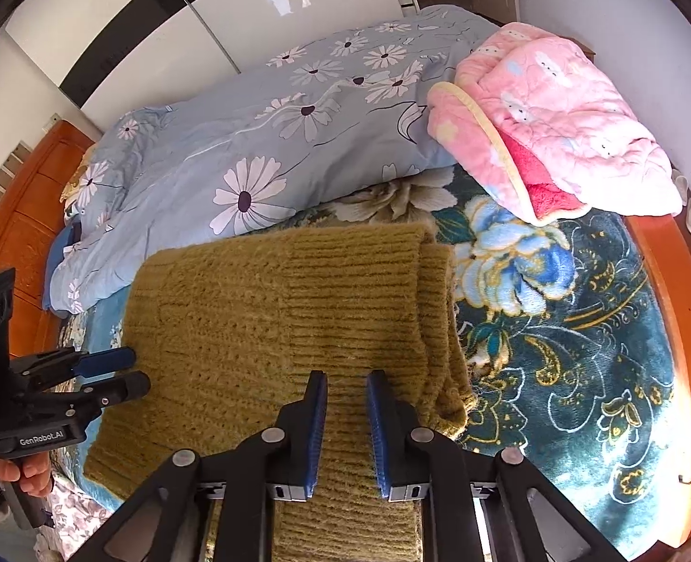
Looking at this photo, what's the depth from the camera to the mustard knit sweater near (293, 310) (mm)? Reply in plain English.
136 mm or so.

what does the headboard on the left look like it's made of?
Reddish-brown wood

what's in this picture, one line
Black grippers are positioned around a folded mustard-brown knit on a bed with floral bedding.

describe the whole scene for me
A mustard-brown knit garment lies partly folded on a bed, with black gripper jaws in front of it and another gripper held by a hand at the left. The bed has a teal floral cover, a grey-blue quilt with white flowers and a bundled pink blanket. White and black panels are visible behind it.

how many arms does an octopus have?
Eight

